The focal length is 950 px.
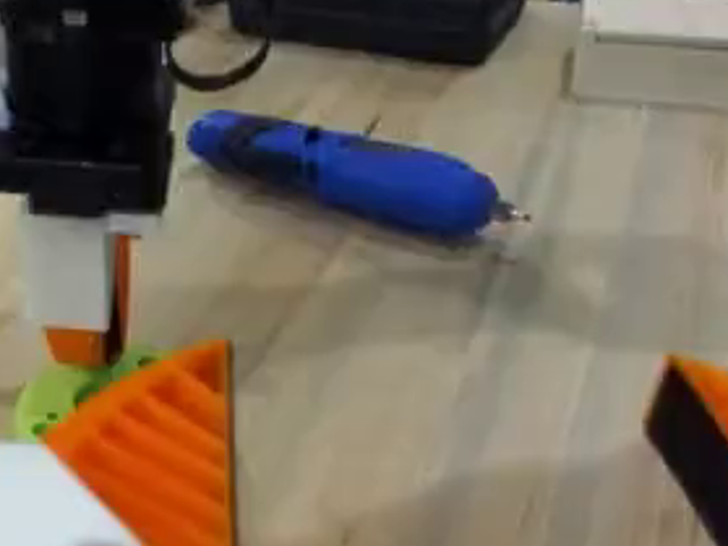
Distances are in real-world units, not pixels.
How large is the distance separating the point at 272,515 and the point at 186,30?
1.973 feet

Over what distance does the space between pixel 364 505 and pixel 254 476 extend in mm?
48

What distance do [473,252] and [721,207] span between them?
16.5 cm

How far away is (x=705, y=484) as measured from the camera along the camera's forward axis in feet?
0.61

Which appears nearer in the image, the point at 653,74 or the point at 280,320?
the point at 280,320

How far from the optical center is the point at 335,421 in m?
0.43

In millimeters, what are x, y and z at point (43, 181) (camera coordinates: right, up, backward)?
(-110, 32, -316)

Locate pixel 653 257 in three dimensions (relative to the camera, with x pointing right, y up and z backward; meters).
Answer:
(0.159, 0.008, -0.565)

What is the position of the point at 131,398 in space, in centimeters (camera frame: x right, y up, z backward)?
(-4.2, -2.3, -16.7)

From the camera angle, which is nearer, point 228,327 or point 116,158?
point 116,158

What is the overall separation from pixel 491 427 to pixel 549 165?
10.70 inches

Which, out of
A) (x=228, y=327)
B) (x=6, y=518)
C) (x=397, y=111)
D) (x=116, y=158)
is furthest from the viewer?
(x=397, y=111)

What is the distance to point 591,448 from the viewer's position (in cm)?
42.8

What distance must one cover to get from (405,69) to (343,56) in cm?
5.8

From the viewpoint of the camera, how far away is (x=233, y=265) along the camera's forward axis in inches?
21.17

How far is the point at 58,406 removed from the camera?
0.40 m

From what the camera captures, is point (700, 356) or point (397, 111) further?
point (397, 111)

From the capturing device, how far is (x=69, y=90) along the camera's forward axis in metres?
0.32

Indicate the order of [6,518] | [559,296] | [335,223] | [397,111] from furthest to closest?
1. [397,111]
2. [335,223]
3. [559,296]
4. [6,518]

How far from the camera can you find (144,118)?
333 millimetres

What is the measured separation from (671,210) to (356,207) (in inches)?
7.56

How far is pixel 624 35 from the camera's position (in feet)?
2.40

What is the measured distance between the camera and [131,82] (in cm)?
32.3
